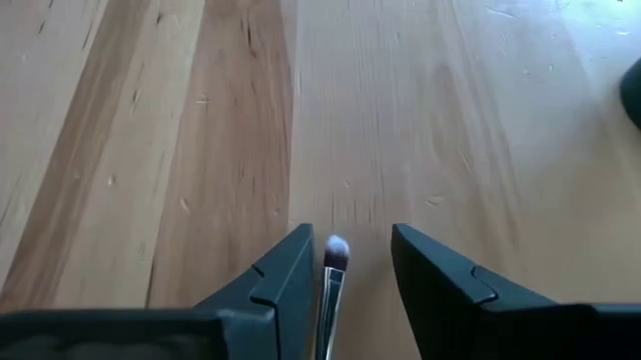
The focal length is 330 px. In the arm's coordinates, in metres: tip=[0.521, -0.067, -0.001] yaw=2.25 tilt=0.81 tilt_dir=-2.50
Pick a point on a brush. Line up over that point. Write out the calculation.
Brush: at (337, 250)
Spot straight below the gripper: (358, 234)
Gap right in the image ~ -0.007 m
Gap up in the image ~ -0.006 m
Image right, in the arm's axes = (cos(yaw), sin(yaw)) = (cos(2.25), sin(2.25)) = (-0.628, 0.778)
Image up, in the arm's axes = (-sin(yaw), cos(yaw)) = (-0.778, -0.628)
Move = gap right * image right + gap up * image up = -0.007 * (-0.628, 0.778) + (-0.006) * (-0.778, -0.628) = (0.009, -0.002) m
Target = tip + move = (0.521, -0.067) + (0.009, -0.002) = (0.530, -0.069) m
Distance to move = sqrt(0.009**2 + (-0.002)**2) = 0.009 m
Lined up before the move (within 0.02 m)? 0.009 < 0.02, so yes
